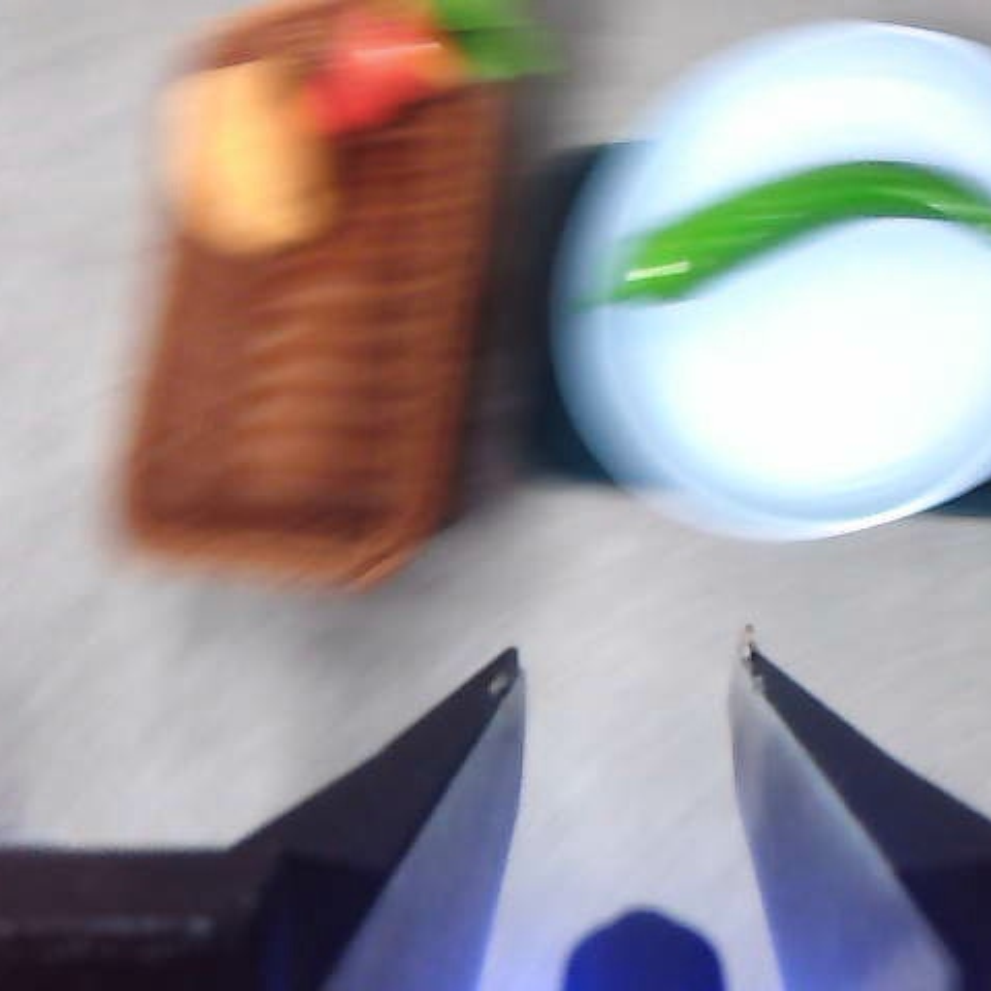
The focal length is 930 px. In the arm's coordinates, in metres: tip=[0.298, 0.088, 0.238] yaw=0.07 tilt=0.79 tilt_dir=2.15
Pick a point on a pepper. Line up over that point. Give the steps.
Pepper: at (707, 242)
Going straight down, the gripper lands at: (906, 740)
Gap right in the picture ≈ -0.055 m
Gap up in the picture ≈ 0.190 m
Picture right, in the arm's axes = (cos(yaw), sin(yaw)) = (cos(0.07), sin(0.07)) = (0.998, 0.070)
Picture up, in the arm's axes = (-sin(yaw), cos(yaw)) = (-0.070, 0.998)
Move = gap right · picture right + gap up · picture up = -0.055 · (0.998, 0.070) + 0.190 · (-0.070, 0.998) = (-0.068, 0.186) m
Target = tip + move = (0.298, 0.088) + (-0.068, 0.186) = (0.230, 0.274) m
Length of the move = √((-0.068)² + 0.186²) = 0.198 m
Lined up already (within 0.02 m)? 0.198 ≥ 0.02, so no
